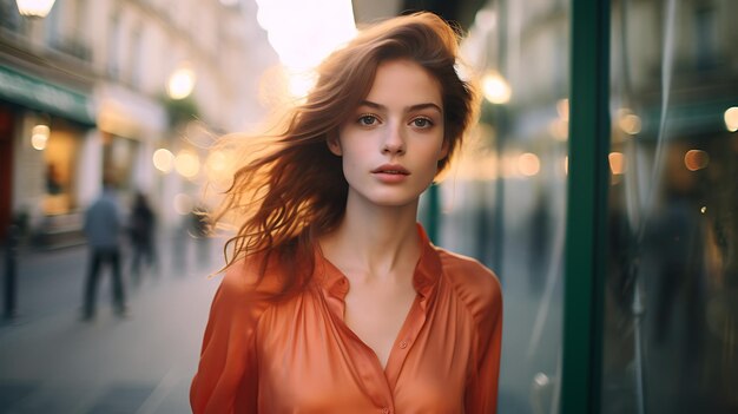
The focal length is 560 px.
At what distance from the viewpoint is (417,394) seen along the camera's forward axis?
3.62ft

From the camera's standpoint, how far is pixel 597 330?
1668 mm

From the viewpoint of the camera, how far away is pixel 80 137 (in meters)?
13.1

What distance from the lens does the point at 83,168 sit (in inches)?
517

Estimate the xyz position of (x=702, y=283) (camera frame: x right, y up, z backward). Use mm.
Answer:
(869, -200, -1463)

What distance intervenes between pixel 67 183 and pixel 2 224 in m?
3.14

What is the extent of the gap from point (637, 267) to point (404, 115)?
96 centimetres

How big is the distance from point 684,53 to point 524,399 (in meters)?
1.75

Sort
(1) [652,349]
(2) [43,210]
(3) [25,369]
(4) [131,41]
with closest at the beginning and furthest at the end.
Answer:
(1) [652,349]
(3) [25,369]
(2) [43,210]
(4) [131,41]

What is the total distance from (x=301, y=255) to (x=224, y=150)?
338mm

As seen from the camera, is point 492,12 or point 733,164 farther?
point 492,12

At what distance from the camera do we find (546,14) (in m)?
2.68

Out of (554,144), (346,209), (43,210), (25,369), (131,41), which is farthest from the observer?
(131,41)

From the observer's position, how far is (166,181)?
2145 centimetres

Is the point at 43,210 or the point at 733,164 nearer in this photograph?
the point at 733,164

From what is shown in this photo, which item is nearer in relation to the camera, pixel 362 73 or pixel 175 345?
pixel 362 73

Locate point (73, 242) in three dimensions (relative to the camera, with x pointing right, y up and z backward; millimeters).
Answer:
(-6133, -734, -11641)

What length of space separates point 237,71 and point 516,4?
30012 mm

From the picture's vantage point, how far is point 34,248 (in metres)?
10.4

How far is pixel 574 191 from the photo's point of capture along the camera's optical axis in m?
1.64

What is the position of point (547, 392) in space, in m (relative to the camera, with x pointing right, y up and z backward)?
(0.75, -0.78, -2.35)

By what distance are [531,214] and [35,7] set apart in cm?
280

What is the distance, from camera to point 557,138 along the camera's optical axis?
8.50ft
